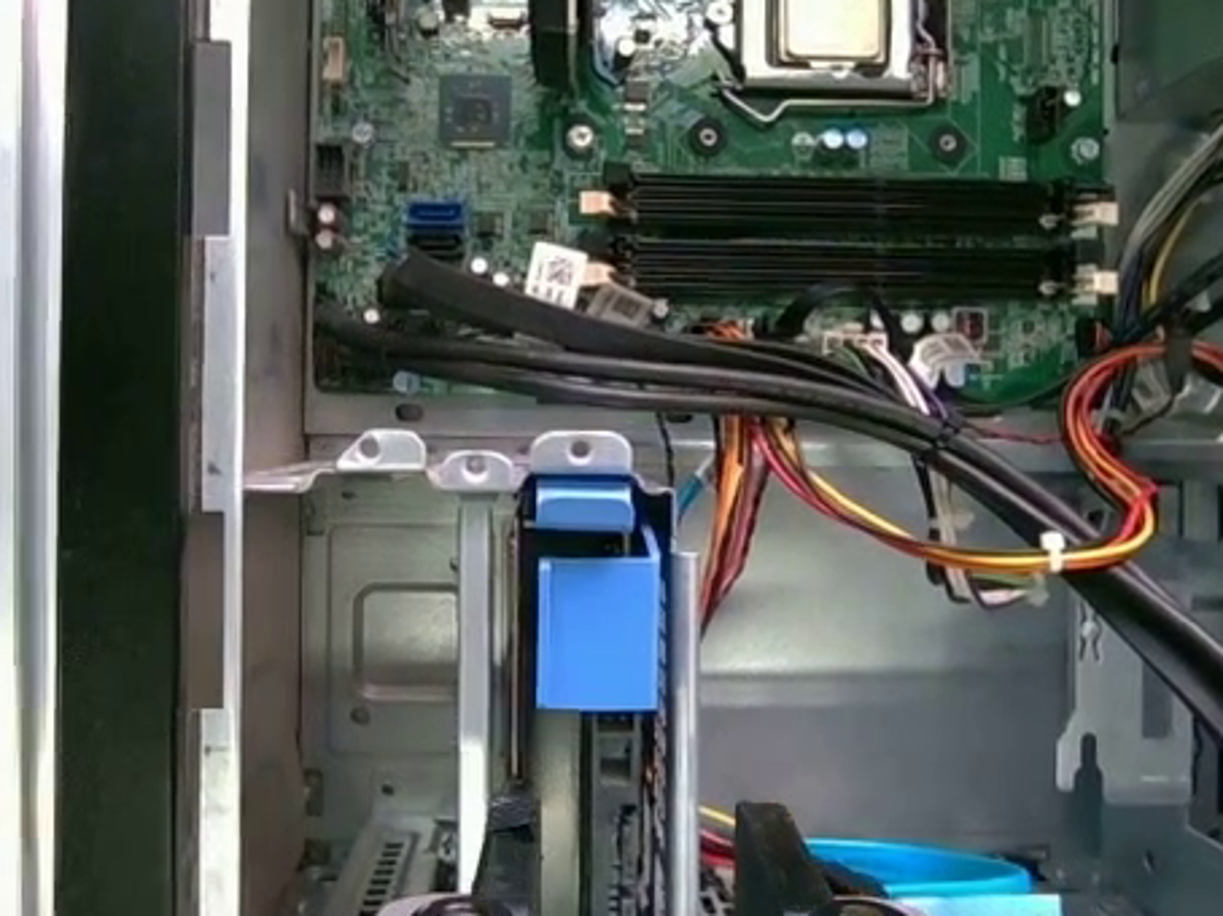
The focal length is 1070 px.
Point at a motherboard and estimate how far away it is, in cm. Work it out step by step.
Position in the image: (696, 41)
Edges: (319, 57), (1102, 81)
Size in pixels = sqrt((1102 - 319)^2 + (81 - 57)^2) = 783 px
Real size: about 24.3 cm
Depth = focal length * real size / size in pixels = 1070 * 24.3 / 783 = 33.2 cm
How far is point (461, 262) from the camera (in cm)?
32.3
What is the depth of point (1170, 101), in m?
0.33
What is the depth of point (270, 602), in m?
0.29
